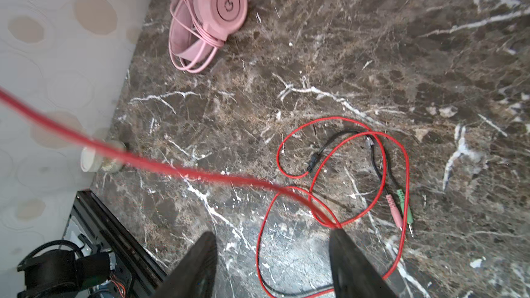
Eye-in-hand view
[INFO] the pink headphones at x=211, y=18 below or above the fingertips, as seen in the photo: Above.
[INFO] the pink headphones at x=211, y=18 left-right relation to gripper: Left.
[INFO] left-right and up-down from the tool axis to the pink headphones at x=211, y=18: Left by 109 mm and up by 77 mm.
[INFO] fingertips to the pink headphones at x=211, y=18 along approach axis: 359 mm.
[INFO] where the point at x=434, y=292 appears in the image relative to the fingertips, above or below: Below.
